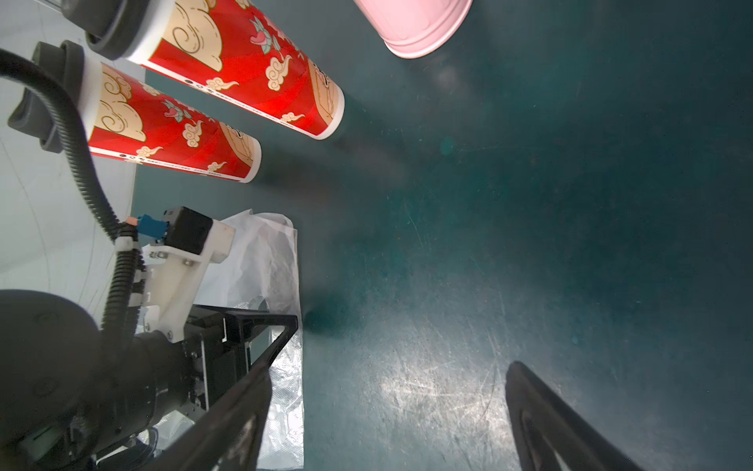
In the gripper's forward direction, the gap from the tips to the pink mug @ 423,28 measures 21.0 cm.
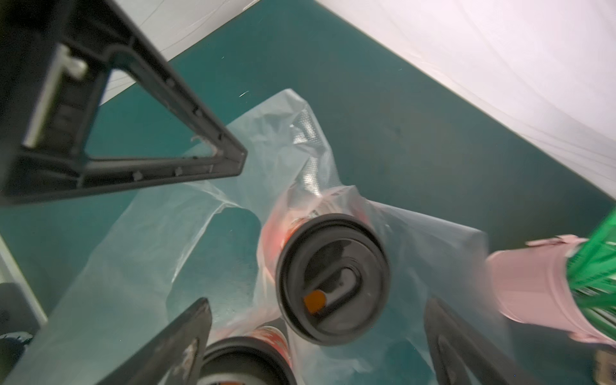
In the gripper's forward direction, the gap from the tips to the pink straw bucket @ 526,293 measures 12.7 cm.
